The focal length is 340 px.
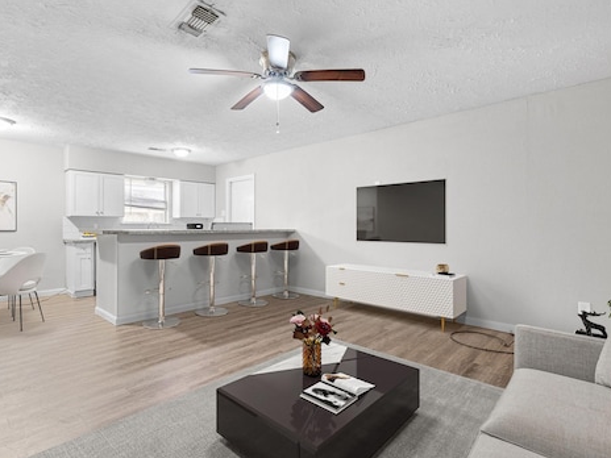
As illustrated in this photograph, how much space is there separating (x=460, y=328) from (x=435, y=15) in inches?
128

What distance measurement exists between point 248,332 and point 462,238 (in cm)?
279

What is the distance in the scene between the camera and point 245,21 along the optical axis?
2.30m

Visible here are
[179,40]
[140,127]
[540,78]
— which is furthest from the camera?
[140,127]

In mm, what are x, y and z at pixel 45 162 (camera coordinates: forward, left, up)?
(5599, 4409, 1127)

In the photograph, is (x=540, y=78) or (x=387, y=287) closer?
(x=540, y=78)

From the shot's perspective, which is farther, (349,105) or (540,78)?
(349,105)

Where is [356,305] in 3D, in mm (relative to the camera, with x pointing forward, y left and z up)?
(5101, -734, -1130)

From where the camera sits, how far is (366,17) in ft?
7.61

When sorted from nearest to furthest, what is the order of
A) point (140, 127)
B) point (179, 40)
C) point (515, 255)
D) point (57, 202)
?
point (179, 40), point (515, 255), point (140, 127), point (57, 202)

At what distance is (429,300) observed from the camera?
159 inches

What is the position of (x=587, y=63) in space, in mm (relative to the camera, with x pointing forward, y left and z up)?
(3054, -2431, 1430)

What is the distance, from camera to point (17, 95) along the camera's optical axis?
11.4 feet

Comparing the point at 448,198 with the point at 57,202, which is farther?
the point at 57,202

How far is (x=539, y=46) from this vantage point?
2743 millimetres

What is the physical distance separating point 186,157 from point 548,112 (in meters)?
5.70

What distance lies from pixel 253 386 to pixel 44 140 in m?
5.59

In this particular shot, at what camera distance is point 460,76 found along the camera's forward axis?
3.27m

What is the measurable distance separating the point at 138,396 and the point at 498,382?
2627 mm

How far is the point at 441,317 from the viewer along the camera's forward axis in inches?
160

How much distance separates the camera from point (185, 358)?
9.93ft

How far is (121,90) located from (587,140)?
4668 mm

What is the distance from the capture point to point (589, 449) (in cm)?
127
